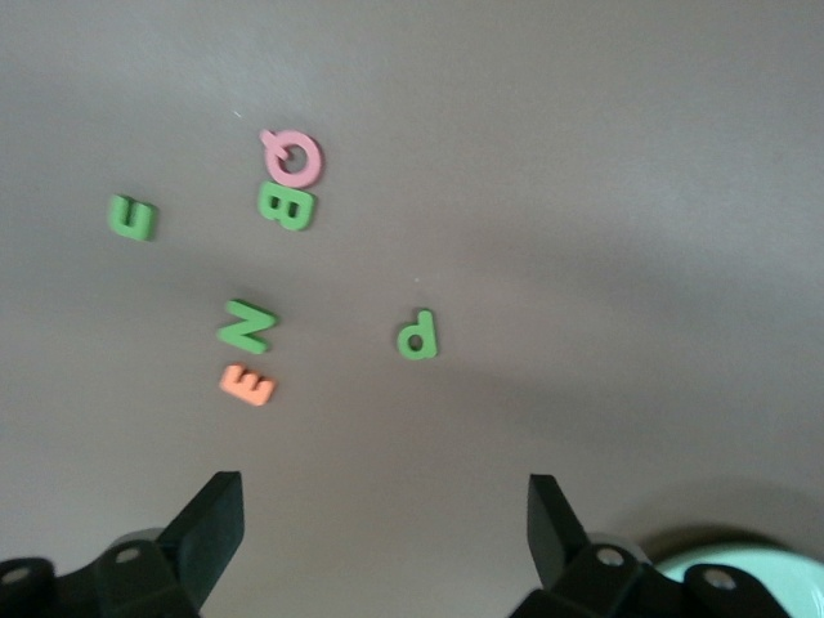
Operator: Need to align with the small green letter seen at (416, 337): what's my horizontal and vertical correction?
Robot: right: 0.01 meters, up: 0.03 meters
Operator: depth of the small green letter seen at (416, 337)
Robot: approx. 0.33 meters
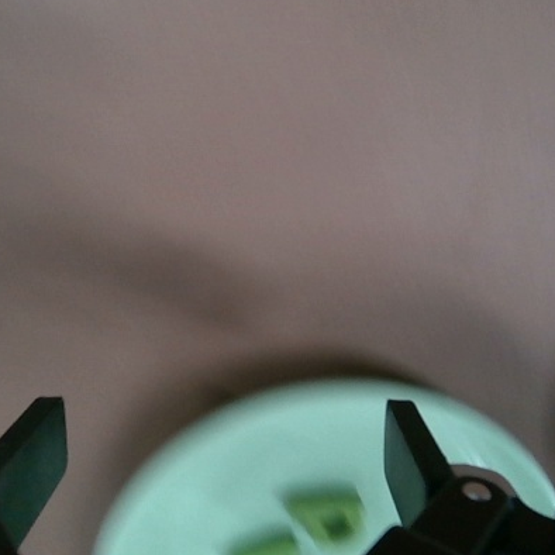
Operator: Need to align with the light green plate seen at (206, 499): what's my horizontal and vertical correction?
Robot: left: 0.01 meters, down: 0.06 meters
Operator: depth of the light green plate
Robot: approx. 0.23 meters
